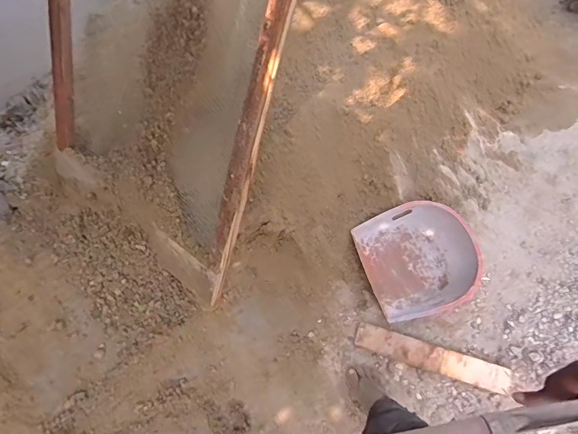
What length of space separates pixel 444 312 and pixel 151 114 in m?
1.260

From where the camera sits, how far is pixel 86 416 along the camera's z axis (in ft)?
4.309

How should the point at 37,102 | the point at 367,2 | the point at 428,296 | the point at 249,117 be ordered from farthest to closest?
the point at 37,102
the point at 367,2
the point at 428,296
the point at 249,117

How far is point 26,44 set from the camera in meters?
1.829

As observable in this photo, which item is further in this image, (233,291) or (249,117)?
(233,291)

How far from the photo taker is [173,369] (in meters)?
1.423

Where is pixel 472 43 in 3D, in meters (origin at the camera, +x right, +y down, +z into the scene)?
(0.832, -0.785, 1.841)

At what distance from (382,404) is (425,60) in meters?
1.395

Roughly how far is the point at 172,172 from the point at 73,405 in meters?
0.834

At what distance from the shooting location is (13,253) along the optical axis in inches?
61.87

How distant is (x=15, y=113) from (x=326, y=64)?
1467 mm

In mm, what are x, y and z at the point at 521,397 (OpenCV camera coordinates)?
(408, 316, 715)

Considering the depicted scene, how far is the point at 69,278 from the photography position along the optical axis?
1546 mm

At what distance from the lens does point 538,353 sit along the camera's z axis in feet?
4.702

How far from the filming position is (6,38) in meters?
1.765

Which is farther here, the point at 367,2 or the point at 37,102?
the point at 37,102

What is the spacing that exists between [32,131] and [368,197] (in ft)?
5.155

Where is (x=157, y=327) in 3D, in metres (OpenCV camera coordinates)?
(-0.476, 0.399, 1.477)

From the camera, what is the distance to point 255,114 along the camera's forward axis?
1.045 metres

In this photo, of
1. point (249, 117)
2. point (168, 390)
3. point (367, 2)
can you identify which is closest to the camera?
point (249, 117)

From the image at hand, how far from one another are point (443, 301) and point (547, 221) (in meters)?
0.575

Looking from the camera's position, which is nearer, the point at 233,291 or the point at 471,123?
the point at 233,291

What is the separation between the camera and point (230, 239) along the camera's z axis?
4.225ft
